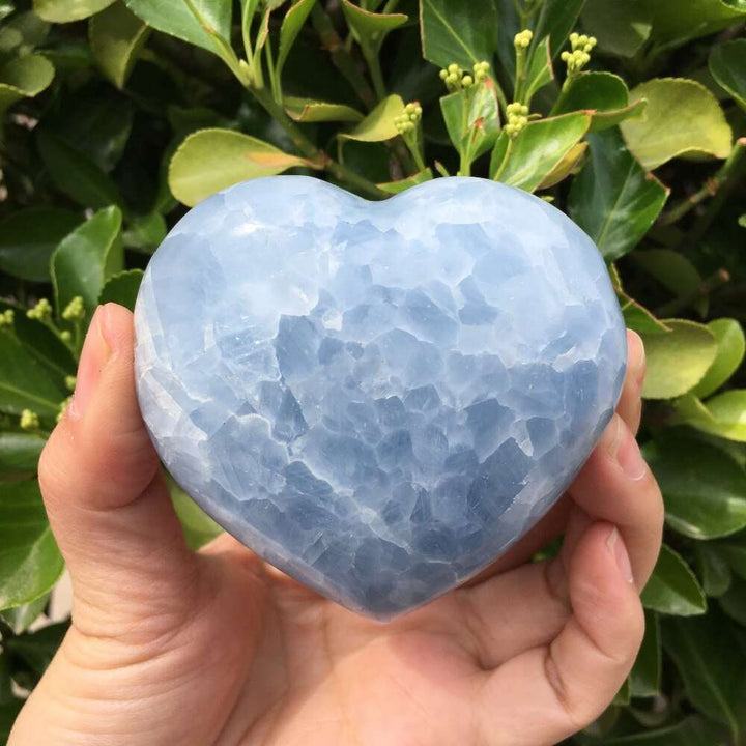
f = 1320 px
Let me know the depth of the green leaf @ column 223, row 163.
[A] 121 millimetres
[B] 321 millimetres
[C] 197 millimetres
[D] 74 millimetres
B
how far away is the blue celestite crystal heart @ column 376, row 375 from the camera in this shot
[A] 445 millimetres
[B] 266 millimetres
B
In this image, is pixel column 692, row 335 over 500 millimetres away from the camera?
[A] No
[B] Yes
A
